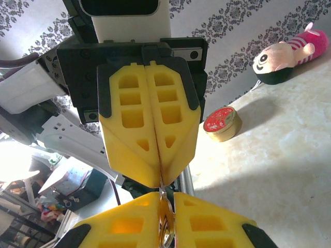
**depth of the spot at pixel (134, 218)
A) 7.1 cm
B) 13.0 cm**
A)

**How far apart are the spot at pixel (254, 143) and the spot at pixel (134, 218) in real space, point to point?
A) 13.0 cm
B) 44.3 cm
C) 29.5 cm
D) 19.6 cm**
B)

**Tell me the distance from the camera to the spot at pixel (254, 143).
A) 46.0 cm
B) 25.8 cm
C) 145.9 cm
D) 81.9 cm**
A)

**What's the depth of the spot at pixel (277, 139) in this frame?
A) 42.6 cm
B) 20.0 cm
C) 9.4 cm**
A)

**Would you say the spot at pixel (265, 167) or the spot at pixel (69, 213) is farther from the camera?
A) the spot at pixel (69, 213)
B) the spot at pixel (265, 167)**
A)

